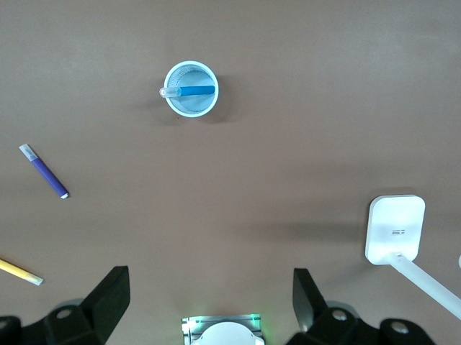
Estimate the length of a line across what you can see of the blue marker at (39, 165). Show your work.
Physical span ≈ 13.5 cm
Edge pixels: (22, 145), (66, 197)
Span in the image = √((66 − 22)² + (197 − 145)²) = 68 px
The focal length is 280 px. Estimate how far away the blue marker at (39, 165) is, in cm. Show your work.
Depth = focal length × physical span / span in the image = 280 × 13.5 / 68 = 55.6 cm
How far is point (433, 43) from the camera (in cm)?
54.3
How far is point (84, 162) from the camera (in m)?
0.582
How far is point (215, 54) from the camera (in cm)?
53.7
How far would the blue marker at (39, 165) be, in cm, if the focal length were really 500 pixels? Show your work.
Depth = focal length × physical span / span in the image = 500 × 13.5 / 68 = 99.3 cm
